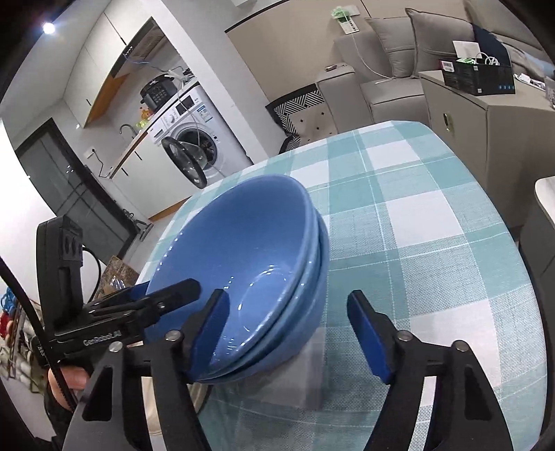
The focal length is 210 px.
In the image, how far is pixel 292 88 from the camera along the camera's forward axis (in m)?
1.38

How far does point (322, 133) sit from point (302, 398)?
5.868 feet

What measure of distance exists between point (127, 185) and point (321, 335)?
2626mm

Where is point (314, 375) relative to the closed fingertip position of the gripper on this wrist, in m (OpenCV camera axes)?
(0.022, 0.077, 0.022)

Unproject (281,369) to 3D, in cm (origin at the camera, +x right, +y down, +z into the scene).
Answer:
(-0.5, 11.7, 16.6)

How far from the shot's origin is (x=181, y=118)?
112.7cm

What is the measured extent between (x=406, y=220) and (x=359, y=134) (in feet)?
0.87

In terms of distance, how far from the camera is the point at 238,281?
0.21 meters

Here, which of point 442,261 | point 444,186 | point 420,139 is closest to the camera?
point 442,261

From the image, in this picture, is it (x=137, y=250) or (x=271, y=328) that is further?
(x=137, y=250)

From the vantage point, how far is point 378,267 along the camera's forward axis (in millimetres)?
190

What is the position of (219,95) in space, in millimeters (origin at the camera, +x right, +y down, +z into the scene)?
(-416, -883, 1032)

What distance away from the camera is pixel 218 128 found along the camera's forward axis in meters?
1.19

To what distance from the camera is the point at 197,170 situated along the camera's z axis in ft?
3.84

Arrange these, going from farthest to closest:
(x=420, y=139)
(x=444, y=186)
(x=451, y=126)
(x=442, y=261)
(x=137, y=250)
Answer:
(x=137, y=250) → (x=451, y=126) → (x=420, y=139) → (x=444, y=186) → (x=442, y=261)

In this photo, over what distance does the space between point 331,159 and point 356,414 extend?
0.38 metres

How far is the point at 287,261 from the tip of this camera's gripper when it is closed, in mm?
77

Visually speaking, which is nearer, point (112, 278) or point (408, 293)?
point (408, 293)

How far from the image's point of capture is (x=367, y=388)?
0.408 ft

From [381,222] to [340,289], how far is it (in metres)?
0.09

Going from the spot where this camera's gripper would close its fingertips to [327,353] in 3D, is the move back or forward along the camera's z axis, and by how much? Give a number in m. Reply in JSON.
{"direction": "forward", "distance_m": 0.031}

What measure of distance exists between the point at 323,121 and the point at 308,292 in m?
1.78

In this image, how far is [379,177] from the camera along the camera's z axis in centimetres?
27.1

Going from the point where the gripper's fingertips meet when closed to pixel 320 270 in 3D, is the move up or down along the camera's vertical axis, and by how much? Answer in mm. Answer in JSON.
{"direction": "up", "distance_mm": 20}

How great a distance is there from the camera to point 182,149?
42.26 inches

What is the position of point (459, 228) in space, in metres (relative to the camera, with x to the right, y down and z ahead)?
(0.177, -0.012, 0.165)

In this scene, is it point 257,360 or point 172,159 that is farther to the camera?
point 172,159
